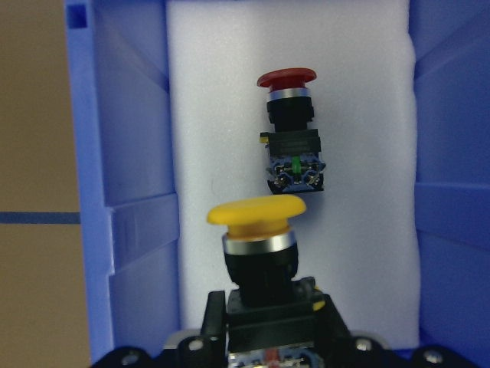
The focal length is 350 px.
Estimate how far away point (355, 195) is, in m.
0.252
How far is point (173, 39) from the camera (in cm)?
25.2
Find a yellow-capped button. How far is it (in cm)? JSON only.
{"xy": [257, 218], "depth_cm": 13.2}
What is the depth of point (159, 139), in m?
0.231
